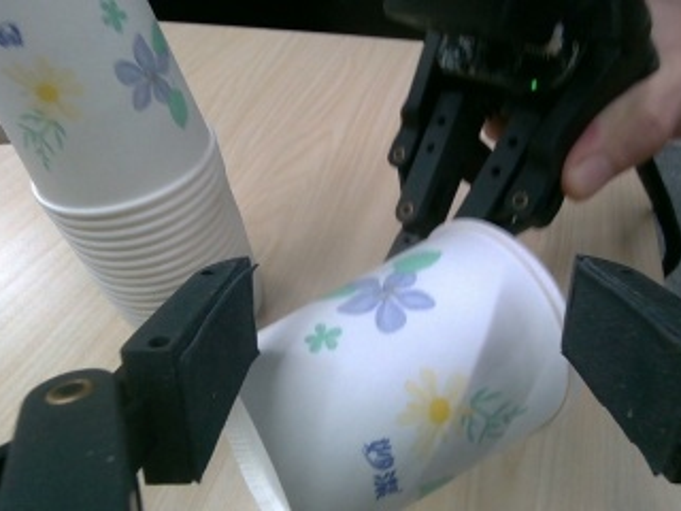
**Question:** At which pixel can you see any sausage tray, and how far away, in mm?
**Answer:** Sausage tray not found

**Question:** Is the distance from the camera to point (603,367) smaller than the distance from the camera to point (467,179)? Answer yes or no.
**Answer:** Yes

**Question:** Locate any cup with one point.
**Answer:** (392,320)

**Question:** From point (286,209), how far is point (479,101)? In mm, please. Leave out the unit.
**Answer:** 181

